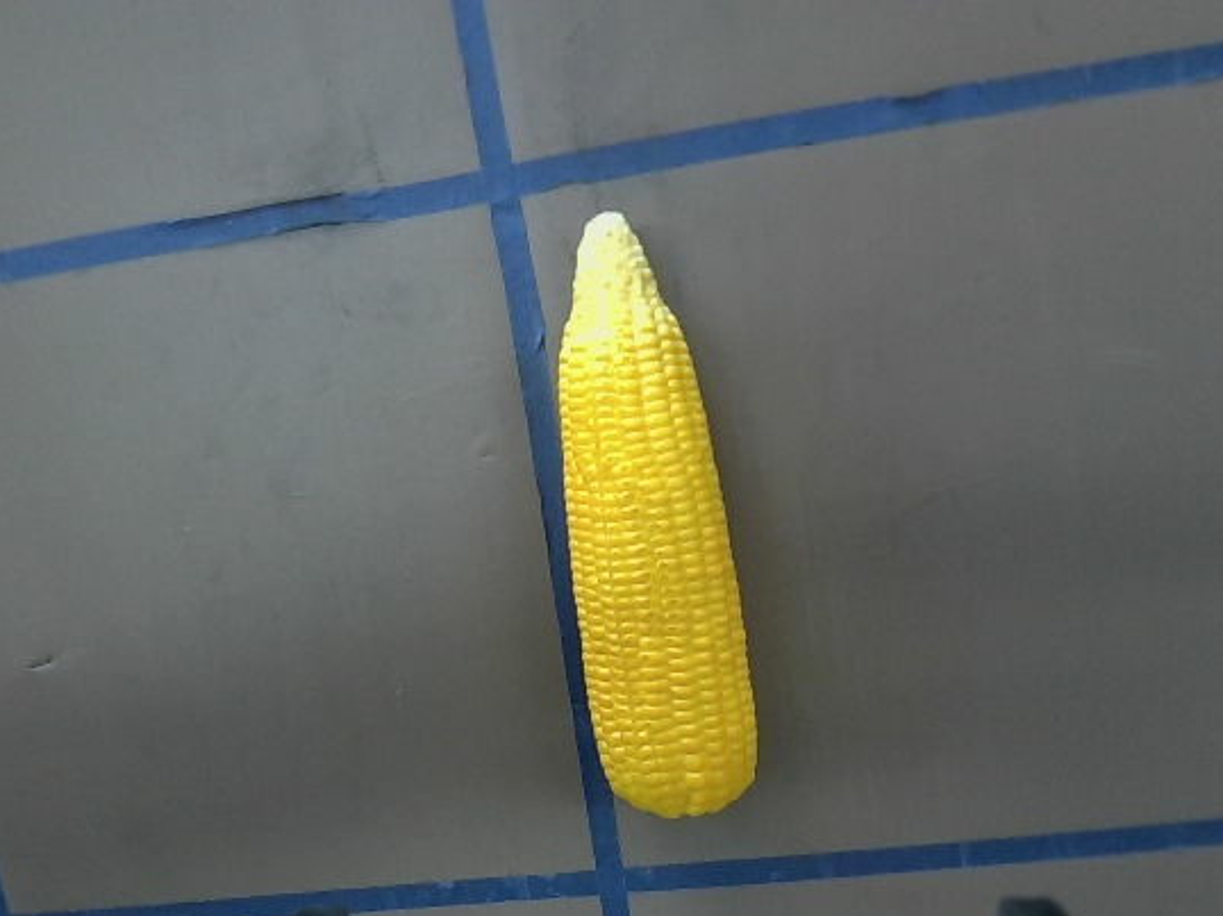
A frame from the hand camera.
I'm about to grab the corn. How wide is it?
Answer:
0.05 m.
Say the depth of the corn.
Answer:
0.31 m.
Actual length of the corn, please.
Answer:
0.18 m.
